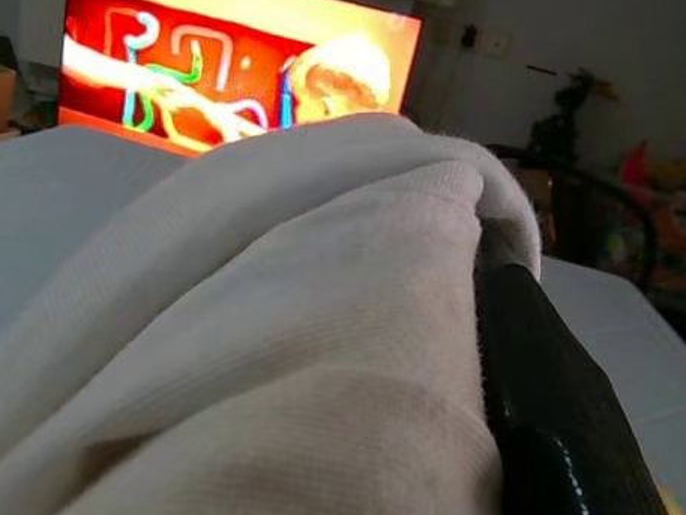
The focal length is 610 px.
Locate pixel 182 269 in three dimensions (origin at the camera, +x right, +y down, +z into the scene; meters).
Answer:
(-0.021, 0.001, 0.081)

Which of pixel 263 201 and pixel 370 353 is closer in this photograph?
pixel 370 353

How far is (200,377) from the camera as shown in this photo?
6.3 centimetres

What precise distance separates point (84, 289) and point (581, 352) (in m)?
0.064

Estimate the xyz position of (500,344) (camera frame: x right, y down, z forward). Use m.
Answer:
(0.017, 0.009, 0.067)

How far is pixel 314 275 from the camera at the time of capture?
0.223ft

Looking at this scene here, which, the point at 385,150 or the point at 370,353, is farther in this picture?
the point at 385,150

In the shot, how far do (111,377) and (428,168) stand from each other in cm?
5.0

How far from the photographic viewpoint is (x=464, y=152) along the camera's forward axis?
0.094 metres

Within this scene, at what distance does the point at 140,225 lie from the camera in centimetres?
8.9

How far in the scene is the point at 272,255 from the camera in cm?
7.4

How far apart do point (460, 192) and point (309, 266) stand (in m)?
0.029

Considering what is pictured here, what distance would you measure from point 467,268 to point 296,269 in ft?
0.073

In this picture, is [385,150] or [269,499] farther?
[385,150]

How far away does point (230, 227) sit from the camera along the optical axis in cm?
8.3

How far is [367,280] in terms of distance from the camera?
0.066 m

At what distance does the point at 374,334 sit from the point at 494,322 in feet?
0.056

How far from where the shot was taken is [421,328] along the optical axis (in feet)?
0.206

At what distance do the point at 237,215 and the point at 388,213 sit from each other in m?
0.022

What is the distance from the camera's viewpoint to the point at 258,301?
0.067 m

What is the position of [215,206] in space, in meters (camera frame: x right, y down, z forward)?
(-0.018, -0.007, 0.087)
